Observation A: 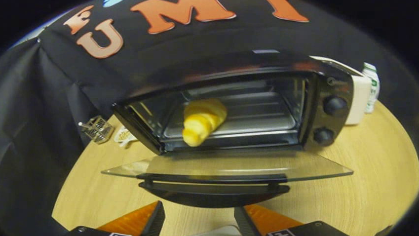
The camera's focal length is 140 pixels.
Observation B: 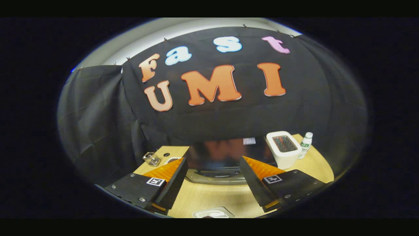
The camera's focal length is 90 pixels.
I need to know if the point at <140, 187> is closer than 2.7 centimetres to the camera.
no
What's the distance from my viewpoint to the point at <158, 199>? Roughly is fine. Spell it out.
six centimetres
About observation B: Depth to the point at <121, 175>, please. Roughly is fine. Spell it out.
sixty-nine centimetres
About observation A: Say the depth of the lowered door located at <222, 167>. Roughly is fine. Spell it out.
twenty-nine centimetres
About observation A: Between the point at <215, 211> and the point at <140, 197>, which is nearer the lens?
the point at <215, 211>
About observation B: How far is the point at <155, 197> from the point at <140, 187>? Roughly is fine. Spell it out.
two centimetres
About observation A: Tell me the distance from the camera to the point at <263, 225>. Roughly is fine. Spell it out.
eight centimetres
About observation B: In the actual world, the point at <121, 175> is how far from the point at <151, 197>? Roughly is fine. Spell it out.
one hundred eleven centimetres
